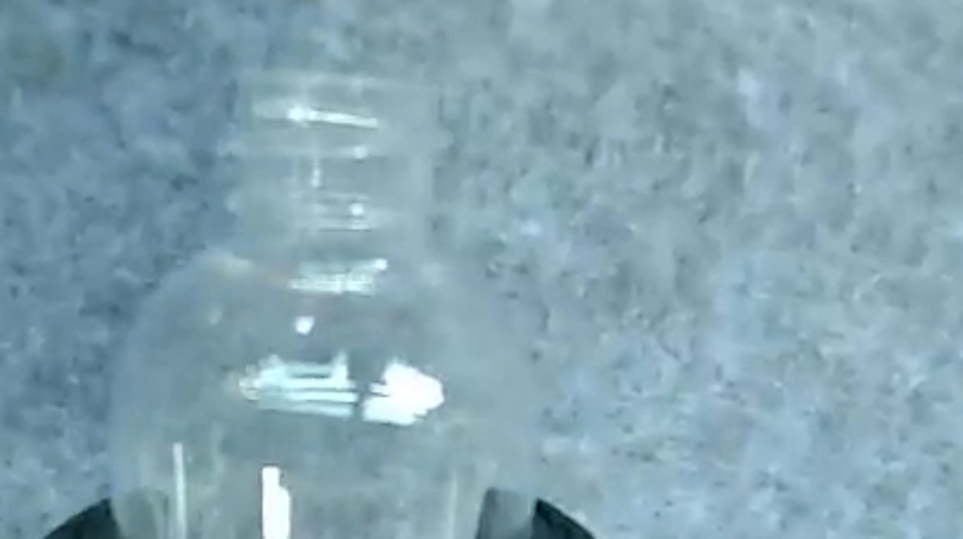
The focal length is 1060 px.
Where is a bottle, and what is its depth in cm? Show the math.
Location: (320, 395)
Endpoints: (111, 483), (492, 486)
Size in pixels = sqrt((492 - 111)^2 + (486 - 483)^2) = 381 px
Physical size: about 4.7 cm
Depth = focal length * physical size / size in pixels = 1060 * 4.7 / 381 = 13.1 cm
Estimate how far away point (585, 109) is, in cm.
13.2
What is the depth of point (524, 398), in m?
0.135
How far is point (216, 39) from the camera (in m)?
0.126
